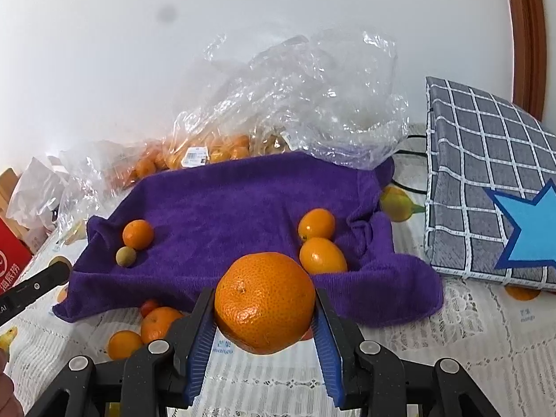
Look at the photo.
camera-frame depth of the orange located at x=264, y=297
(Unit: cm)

9.6 cm

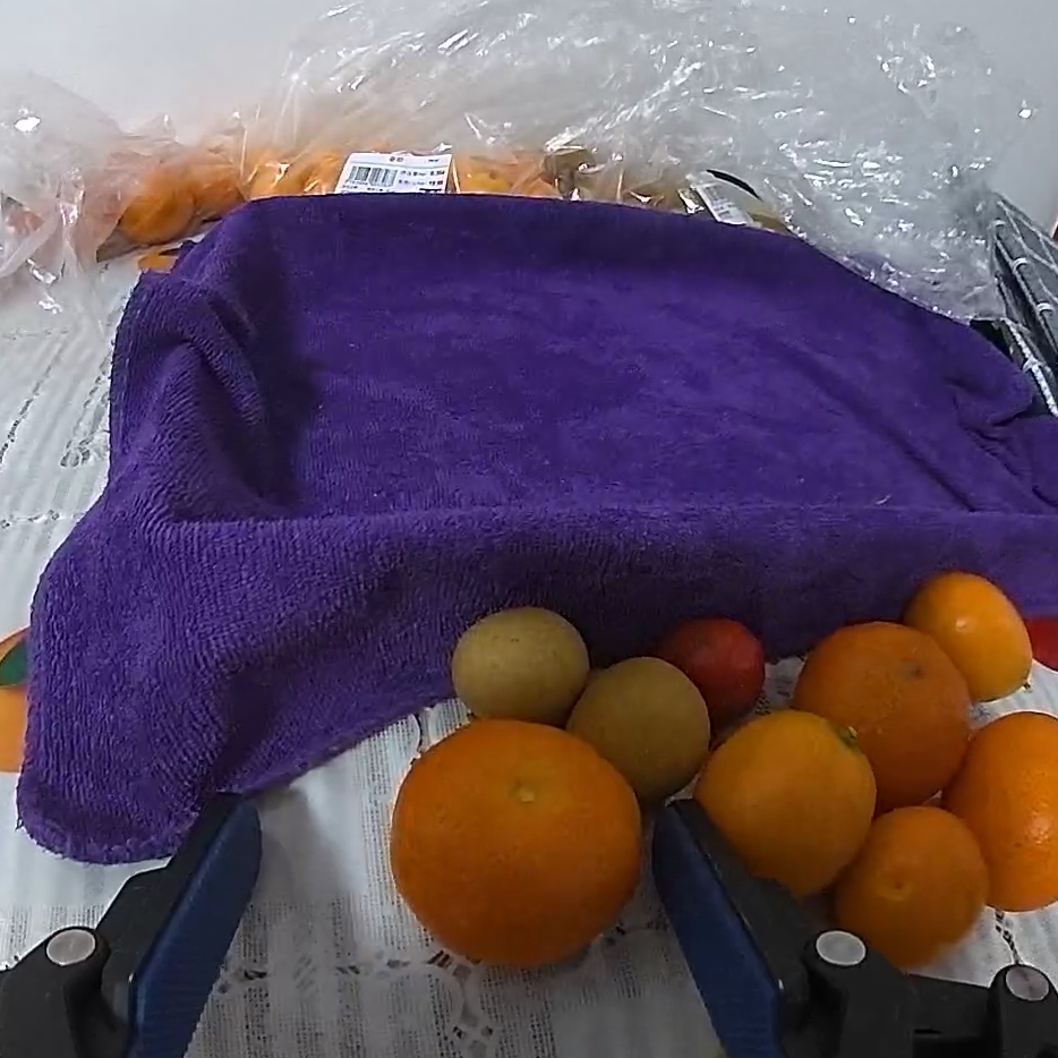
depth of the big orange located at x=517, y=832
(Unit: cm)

9.5 cm

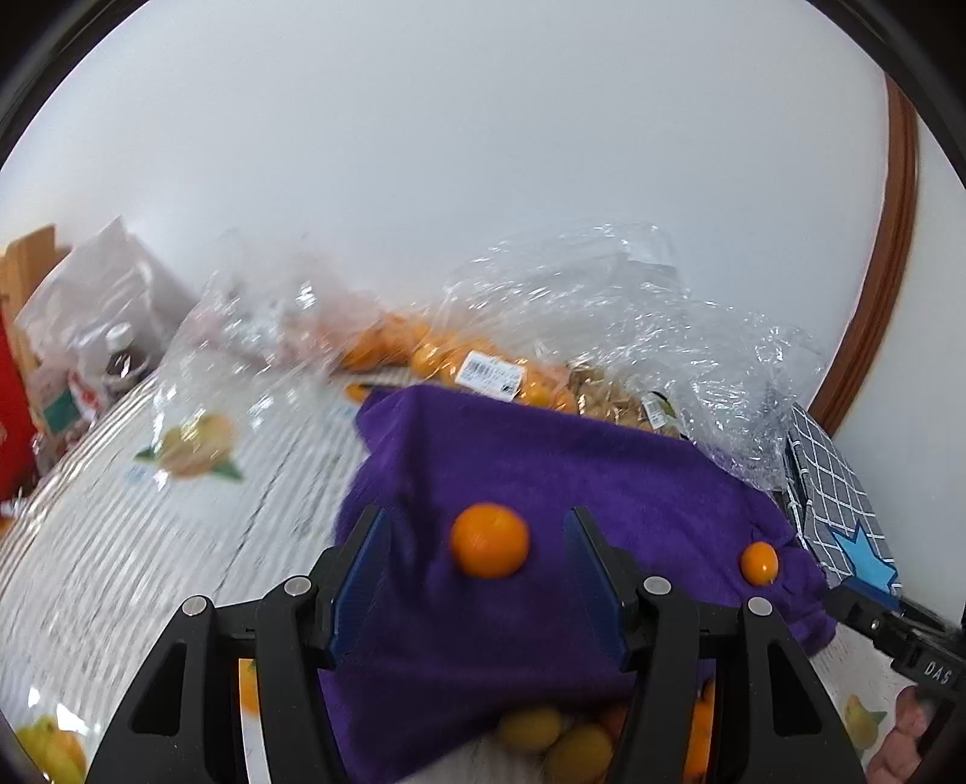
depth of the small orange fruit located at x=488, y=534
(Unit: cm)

17.5 cm

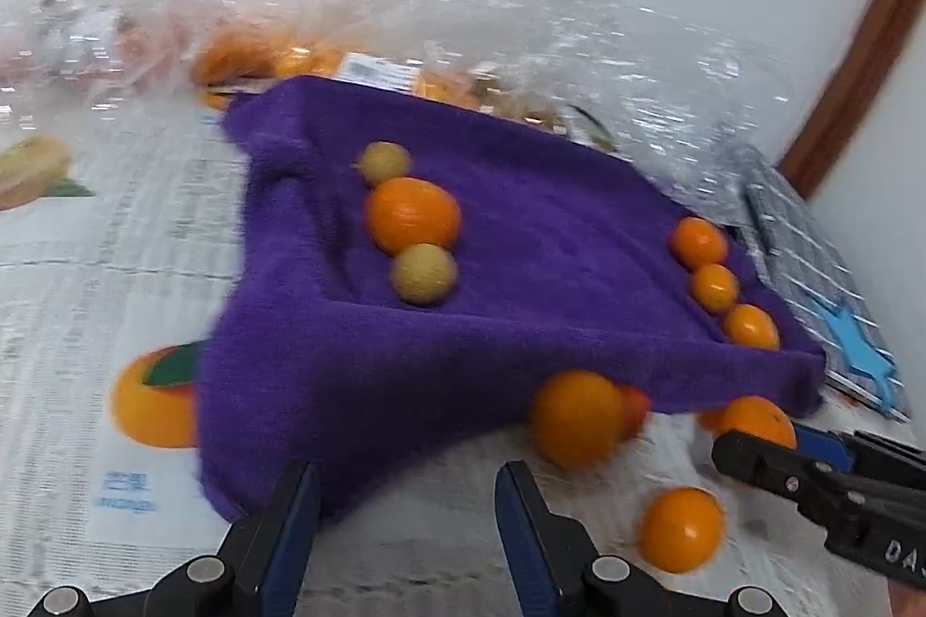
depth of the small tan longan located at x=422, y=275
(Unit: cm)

18.9 cm

